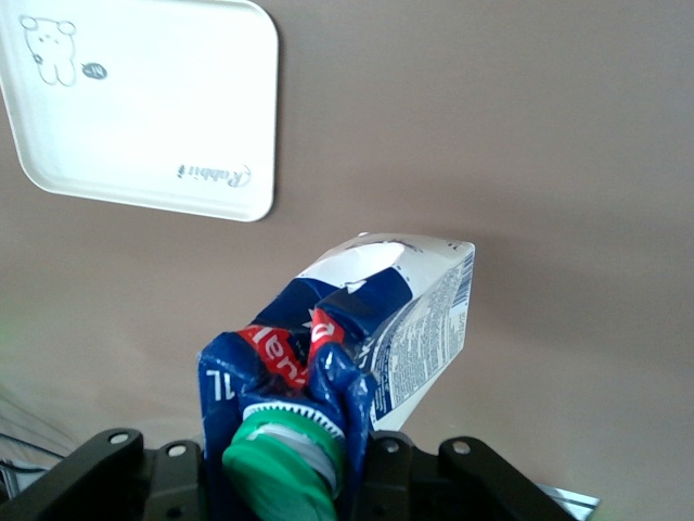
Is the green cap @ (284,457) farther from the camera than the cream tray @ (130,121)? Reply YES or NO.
NO
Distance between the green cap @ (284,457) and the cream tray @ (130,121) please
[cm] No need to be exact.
47 cm
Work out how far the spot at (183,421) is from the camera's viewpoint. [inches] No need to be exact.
26 in
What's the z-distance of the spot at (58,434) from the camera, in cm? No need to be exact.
71 cm
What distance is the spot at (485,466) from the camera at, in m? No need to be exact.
0.11 m
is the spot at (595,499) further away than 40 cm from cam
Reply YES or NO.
YES
